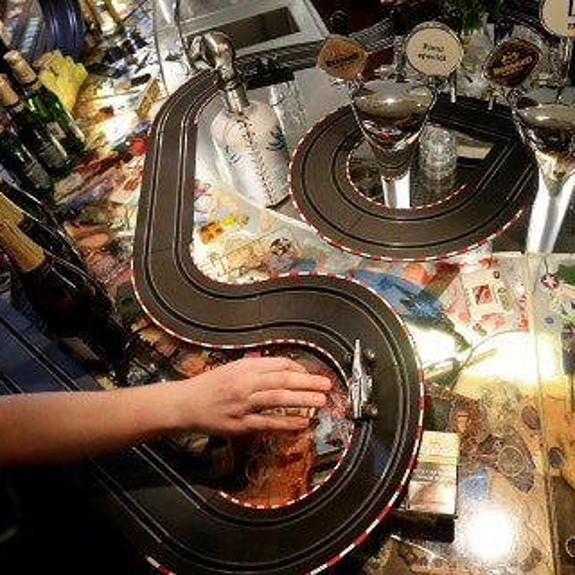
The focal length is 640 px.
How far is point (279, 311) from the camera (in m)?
0.742
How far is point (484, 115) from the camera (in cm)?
90.1
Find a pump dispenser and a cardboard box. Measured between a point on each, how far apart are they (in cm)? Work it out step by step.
Pump dispenser: at (245, 130), depth ≈ 82.7 cm
Cardboard box: at (435, 477), depth ≈ 61.7 cm
Gap in the image plane ≈ 44.7 cm
Depth gap = 82.7 - 61.7 = 21.0 cm
Total distance = √(gap in the image plane² + depth gap²) = √(44.7² + 21.0²) = 49.4 cm
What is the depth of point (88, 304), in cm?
76.0
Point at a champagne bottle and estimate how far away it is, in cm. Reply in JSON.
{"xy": [60, 291], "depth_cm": 75.3}
